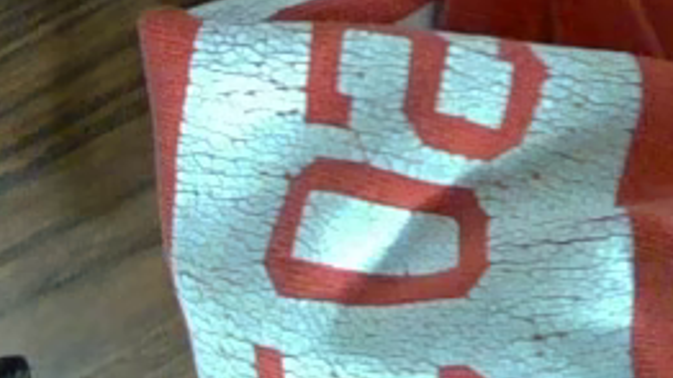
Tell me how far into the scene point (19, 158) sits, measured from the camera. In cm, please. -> 12 centimeters
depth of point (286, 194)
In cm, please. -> 10 centimeters
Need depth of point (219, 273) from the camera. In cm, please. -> 10 centimeters
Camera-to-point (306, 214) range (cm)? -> 10 centimeters
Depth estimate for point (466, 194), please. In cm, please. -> 10 centimeters
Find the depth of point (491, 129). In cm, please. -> 10 centimeters
